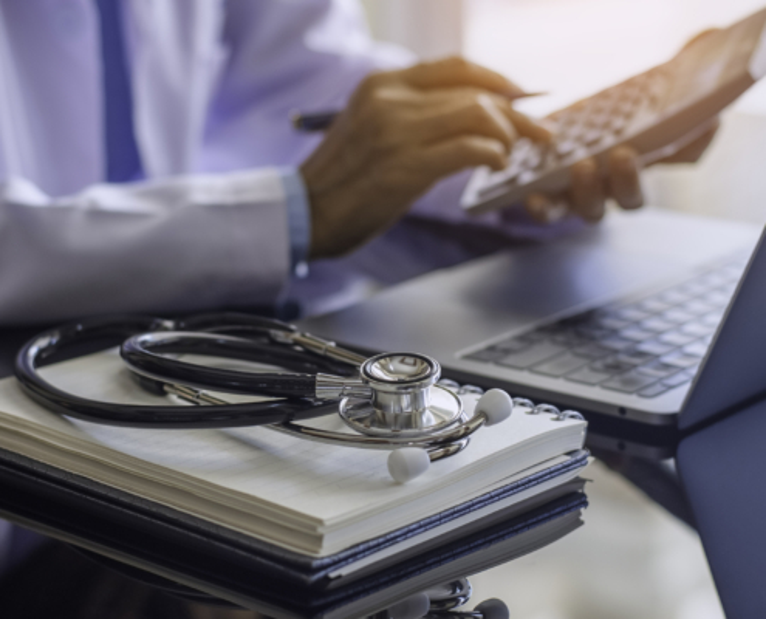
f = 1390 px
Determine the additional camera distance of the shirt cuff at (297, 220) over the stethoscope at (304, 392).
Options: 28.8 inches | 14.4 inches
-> 14.4 inches
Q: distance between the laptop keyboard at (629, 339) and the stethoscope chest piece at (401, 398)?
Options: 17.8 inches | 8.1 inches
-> 8.1 inches
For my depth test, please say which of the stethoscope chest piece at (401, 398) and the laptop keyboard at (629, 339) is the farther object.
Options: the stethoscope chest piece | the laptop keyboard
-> the laptop keyboard
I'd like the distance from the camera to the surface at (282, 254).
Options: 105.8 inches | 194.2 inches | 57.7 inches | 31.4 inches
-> 31.4 inches
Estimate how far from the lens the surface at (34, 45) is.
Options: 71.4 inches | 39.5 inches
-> 39.5 inches
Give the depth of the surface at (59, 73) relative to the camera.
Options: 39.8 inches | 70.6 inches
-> 39.8 inches
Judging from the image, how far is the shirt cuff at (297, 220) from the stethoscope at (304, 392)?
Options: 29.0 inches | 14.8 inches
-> 14.8 inches
